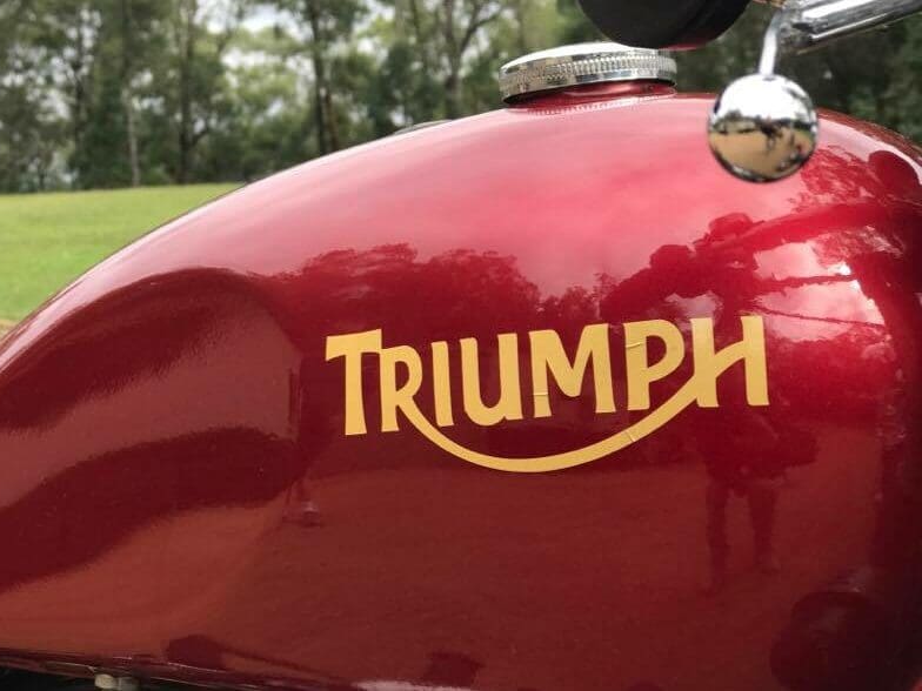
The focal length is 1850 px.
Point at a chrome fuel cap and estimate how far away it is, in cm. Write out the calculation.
Location: (581, 67)
Edges: (499, 76), (673, 58)
Size in the image = √((673 − 499)² + (76 − 58)²) = 175 px
Physical size ≈ 6.7 cm
Distance = focal length × physical size / size in the image = 1850 × 6.7 / 175 = 70.8 cm
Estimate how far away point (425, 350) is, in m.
0.638
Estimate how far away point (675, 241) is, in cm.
62.0
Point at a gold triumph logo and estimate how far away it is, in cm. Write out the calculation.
Location: (548, 383)
Edges: (347, 394), (763, 369)
Size in the image = √((763 − 347)² + (394 − 369)²) = 417 px
Physical size ≈ 14.0 cm
Distance = focal length × physical size / size in the image = 1850 × 14.0 / 417 = 62.1 cm
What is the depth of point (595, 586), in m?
0.628
